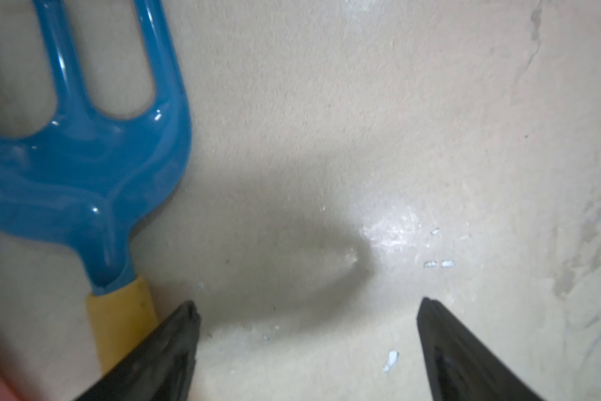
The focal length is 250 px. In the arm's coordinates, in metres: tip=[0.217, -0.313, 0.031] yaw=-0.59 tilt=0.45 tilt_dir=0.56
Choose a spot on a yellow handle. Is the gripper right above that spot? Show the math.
Yellow handle: at (120, 321)
Where the gripper would land: (306, 294)
Offset right in the picture ≈ -0.064 m
Offset up in the picture ≈ 0.005 m, after correcting for the viewing angle (in raw pixels, the point is below the landing spot)
Picture right, in the arm's axes = (cos(yaw), sin(yaw)) = (cos(-0.59), sin(-0.59)) = (0.831, -0.556)
Picture up, in the arm's axes = (-sin(yaw), cos(yaw)) = (0.556, 0.831)
Move = offset right × picture right + offset up × picture up = -0.064 × (0.831, -0.556) + 0.005 × (0.556, 0.831) = (-0.050, 0.040) m
New position = tip + move = (0.217, -0.313) + (-0.050, 0.040) = (0.167, -0.273) m
Length of the move = √((-0.050)² + 0.040²) = 0.064 m
Lined up (within 0.02 m)? 0.064 ≥ 0.02, so no
